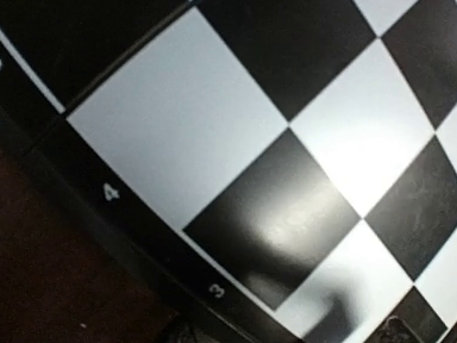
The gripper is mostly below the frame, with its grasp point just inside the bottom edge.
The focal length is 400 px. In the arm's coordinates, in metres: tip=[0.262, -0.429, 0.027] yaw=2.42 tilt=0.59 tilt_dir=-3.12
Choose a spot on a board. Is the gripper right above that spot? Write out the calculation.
Board: at (279, 52)
Where the gripper would land: (287, 338)
Error right in the image ≈ -0.005 m
Error up in the image ≈ 0.069 m
Image right, in the arm's axes = (cos(yaw), sin(yaw)) = (cos(2.42), sin(2.42)) = (-0.751, 0.661)
Image up, in the arm's axes = (-sin(yaw), cos(yaw)) = (-0.661, -0.751)
Move = error right × image right + error up × image up = -0.005 × (-0.751, 0.661) + 0.069 × (-0.661, -0.751) = (-0.042, -0.055) m
New position = tip + move = (0.262, -0.429) + (-0.042, -0.055) = (0.220, -0.484) m
Distance to move = √((-0.042)² + (-0.055)²) = 0.069 m
Lined up (within 0.02 m)? 0.069 ≥ 0.02, so no
